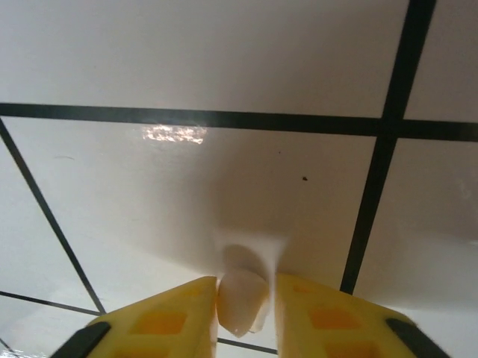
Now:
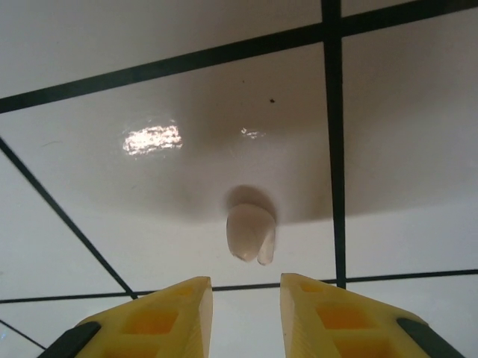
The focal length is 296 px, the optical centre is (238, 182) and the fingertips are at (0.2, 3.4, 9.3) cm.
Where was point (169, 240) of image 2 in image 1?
[156, 276]
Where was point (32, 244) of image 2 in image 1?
[16, 242]
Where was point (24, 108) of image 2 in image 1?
[45, 118]
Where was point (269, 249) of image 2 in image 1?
[261, 319]
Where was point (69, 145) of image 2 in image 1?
[82, 163]
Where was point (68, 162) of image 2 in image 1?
[75, 178]
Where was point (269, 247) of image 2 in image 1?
[261, 317]
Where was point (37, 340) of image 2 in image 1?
out of view
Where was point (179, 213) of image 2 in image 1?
[174, 254]
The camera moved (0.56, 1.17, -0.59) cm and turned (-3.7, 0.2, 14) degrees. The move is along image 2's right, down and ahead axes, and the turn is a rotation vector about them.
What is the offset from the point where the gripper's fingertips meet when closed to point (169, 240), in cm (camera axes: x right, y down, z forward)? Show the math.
Match in image 1: (156, 276)
Lens distortion: small
With the camera's turn undone = (156, 276) rotated by (3.7, -0.2, -14) degrees = (179, 272)
Disparity in y = 272 - 240 = 32 px
Pixels from centre = 272 - 182 = 90 px
Depth = (focal length * move down - pixels from centre * move ahead) / disparity = (296 * 1.17 - 90 * (-0.59)) / 32 = (346.32 - (-53.1)) / 32 = 399.42 / 32 = 12.5 cm
Right of the camera = (x - centre x) * depth / focal length = (169 - 238) * 12.5 / 296 = -2.9 cm
Down from the camera = (y - centre y) * depth / focal length = (240 - 182) * 12.5 / 296 = 2.4 cm
Offset = (right, down, depth) - fingertips = (-2.9, 2.4, 12.5) - (0.2, 3.4, 9.3) = (-3.1, -1.0, 3.2) cm
Would closing now pinch that exact spot? no
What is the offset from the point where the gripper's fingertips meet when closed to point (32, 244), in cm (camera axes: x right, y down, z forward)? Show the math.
Match in image 1: (16, 242)
Lens distortion: small
With the camera's turn undone = (16, 242) rotated by (3.7, -0.2, -14) degrees = (37, 274)
Disparity in y = 274 - 244 = 30 px
Pixels from centre = 274 - 182 = 92 px
Depth = (focal length * move down - pixels from centre * move ahead) / disparity = (296 * 1.17 - 92 * (-0.59)) / 30 = (346.32 - (-54.28)) / 30 = 400.6 / 30 = 13.4 cm
Right of the camera = (x - centre x) * depth / focal length = (32 - 238) * 13.4 / 296 = -9.3 cm
Down from the camera = (y - centre y) * depth / focal length = (244 - 182) * 13.4 / 296 = 2.8 cm
Offset = (right, down, depth) - fingertips = (-9.3, 2.8, 13.4) - (0.2, 3.4, 9.3) = (-9.5, -0.6, 4.1) cm
Would closing now pinch that exact spot? no
